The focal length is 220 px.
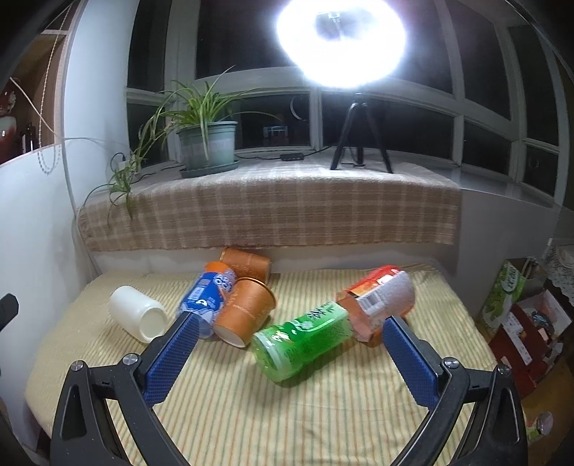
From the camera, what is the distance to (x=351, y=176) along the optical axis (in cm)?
36.1

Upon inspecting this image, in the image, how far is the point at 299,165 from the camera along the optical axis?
0.448 metres

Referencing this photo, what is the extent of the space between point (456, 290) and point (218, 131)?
728 mm

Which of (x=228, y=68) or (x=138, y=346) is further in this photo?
(x=228, y=68)

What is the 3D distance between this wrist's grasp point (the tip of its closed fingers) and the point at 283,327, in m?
0.117

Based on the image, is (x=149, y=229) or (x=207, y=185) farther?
(x=149, y=229)

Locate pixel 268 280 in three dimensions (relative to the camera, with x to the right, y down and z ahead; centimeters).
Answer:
(-4.1, 6.5, 42.6)

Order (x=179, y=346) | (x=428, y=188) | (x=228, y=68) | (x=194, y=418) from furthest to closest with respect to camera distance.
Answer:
(x=228, y=68) > (x=428, y=188) > (x=194, y=418) > (x=179, y=346)

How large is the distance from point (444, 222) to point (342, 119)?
802mm

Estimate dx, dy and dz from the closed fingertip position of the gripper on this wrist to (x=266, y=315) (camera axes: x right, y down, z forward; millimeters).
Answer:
(-34, 62, 179)

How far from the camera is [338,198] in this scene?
36.8 cm

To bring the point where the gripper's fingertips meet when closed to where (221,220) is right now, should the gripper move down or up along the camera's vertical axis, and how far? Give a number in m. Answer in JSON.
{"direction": "up", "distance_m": 0.086}

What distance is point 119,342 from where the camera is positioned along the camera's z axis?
0.267 metres

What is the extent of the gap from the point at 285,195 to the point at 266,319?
0.679 feet

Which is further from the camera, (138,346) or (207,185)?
(207,185)

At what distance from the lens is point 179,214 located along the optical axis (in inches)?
15.40

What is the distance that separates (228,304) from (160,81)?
1211mm

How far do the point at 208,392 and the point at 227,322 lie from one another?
0.098 meters

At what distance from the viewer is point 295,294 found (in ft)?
1.276

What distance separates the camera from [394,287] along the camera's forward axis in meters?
0.252

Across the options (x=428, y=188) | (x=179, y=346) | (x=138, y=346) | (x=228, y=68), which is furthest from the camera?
(x=228, y=68)

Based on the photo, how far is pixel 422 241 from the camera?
40.3cm

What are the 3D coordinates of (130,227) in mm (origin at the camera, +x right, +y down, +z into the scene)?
(-359, -44, 405)

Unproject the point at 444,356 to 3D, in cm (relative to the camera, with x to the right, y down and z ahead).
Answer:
(22.0, 15.5, 22.8)

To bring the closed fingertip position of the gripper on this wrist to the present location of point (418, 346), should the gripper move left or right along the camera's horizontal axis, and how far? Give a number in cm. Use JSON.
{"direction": "right", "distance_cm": 5.2}

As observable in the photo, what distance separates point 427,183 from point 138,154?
0.567m

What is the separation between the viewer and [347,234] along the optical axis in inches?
15.74
